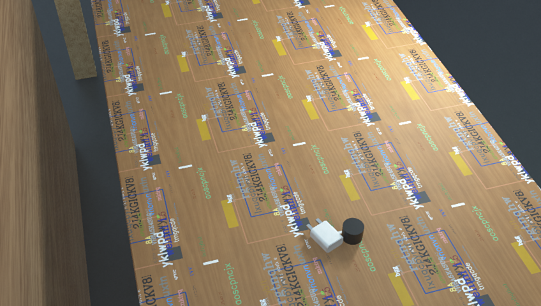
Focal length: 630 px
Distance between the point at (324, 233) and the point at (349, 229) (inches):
1.8
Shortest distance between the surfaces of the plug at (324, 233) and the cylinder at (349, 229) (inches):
0.2
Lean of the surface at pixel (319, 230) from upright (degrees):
89
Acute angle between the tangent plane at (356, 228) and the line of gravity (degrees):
90
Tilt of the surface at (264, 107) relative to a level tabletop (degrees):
0
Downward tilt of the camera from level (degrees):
45
